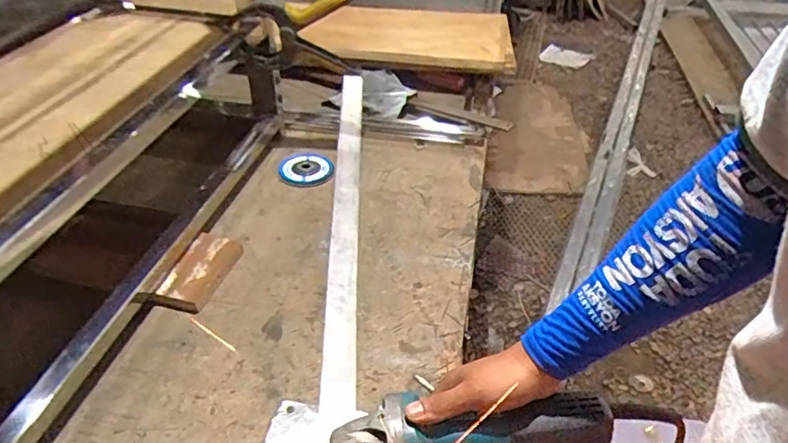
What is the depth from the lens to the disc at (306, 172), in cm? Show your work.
Edge pixels: (277, 170), (334, 170)
Actual size across the view ≈ 9.6 cm
Size in the image = 334 - 277 = 57 px
Focal length ≈ 550 px
Distance = focal length × actual size / size in the image = 550 × 9.6 / 57 = 92.6 cm
